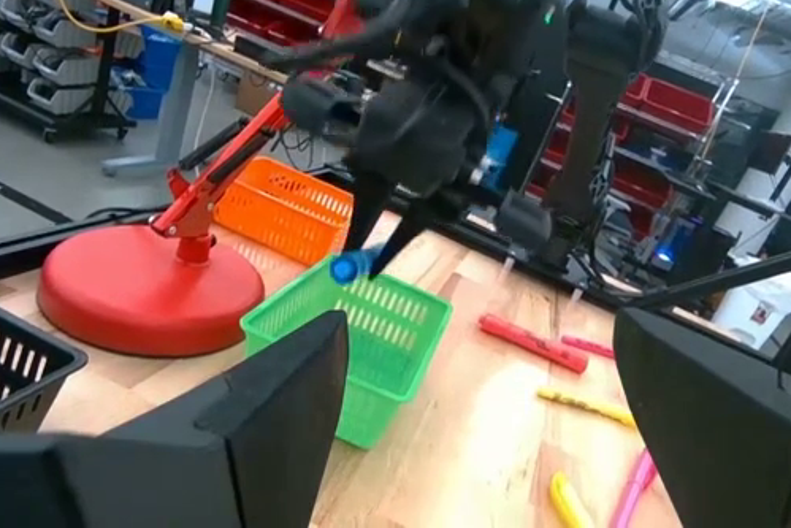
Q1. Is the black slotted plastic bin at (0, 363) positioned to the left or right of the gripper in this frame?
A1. Should be left.

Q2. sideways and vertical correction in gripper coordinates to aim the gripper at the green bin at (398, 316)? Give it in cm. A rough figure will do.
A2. The alignment correction needed for the green bin at (398, 316) in the gripper's own frame is 5 centimeters left and 15 centimeters down.

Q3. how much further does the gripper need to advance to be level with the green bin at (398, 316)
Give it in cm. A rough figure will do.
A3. Approx. 30 centimeters.

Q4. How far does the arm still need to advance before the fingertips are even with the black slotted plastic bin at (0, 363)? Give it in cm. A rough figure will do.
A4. About 12 centimeters, forward only.

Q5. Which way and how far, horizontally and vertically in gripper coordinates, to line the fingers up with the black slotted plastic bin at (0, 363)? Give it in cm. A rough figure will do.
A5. The gripper should go 23 centimeters left and 8 centimeters down.

